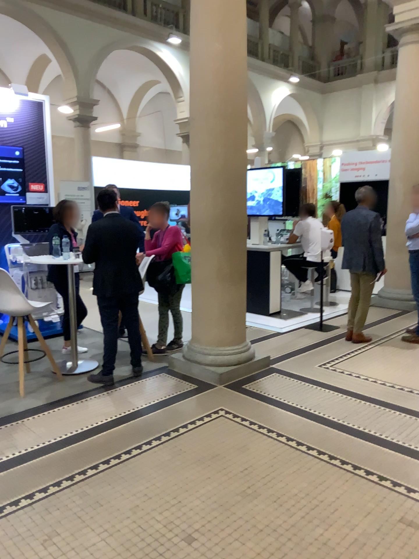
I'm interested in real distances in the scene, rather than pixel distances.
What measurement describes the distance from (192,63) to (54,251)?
2.19 metres

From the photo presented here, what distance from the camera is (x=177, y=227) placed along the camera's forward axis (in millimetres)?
4871

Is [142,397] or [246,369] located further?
[246,369]

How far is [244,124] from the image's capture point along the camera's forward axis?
4.07m

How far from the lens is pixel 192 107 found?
13.3ft

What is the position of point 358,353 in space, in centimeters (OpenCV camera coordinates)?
(154, 79, 484)

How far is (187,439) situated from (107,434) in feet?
1.83

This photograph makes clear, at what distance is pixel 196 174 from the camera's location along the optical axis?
4102 millimetres

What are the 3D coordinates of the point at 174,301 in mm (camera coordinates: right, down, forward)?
(-377, 247, 4859)

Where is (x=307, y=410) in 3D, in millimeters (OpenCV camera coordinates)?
(741, 1009, 3516)

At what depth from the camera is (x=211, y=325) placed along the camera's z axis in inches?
167

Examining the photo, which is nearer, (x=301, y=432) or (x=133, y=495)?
(x=133, y=495)

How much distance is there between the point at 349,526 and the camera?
2248 millimetres

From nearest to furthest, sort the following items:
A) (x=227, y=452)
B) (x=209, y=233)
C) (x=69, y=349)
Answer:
(x=227, y=452) → (x=209, y=233) → (x=69, y=349)

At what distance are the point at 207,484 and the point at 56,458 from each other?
968mm

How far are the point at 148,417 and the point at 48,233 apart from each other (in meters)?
2.31

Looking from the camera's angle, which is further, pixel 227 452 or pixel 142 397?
pixel 142 397

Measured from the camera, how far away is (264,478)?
8.69 feet

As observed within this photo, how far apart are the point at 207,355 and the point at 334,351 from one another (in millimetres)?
1460

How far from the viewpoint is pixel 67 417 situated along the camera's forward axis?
343 cm

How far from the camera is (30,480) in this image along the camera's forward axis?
8.59 ft

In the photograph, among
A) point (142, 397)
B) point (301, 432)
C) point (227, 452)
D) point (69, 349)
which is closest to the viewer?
point (227, 452)

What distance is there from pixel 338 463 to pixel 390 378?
64.4 inches
